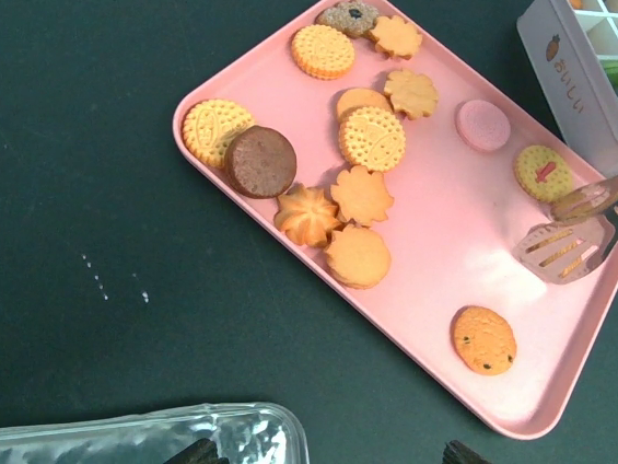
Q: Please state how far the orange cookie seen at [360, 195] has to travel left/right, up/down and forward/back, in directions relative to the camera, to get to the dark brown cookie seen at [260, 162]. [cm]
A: 6.1 centimeters to the left, 1.9 centimeters up, 2.0 centimeters back
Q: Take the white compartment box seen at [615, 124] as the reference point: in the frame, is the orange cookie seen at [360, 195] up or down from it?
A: Down
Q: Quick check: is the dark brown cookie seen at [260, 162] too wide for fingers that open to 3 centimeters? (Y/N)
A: Y
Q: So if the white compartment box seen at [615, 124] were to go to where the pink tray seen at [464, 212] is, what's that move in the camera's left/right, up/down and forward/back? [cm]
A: 11.9 centimeters to the left, 6.6 centimeters down, 1.7 centimeters back
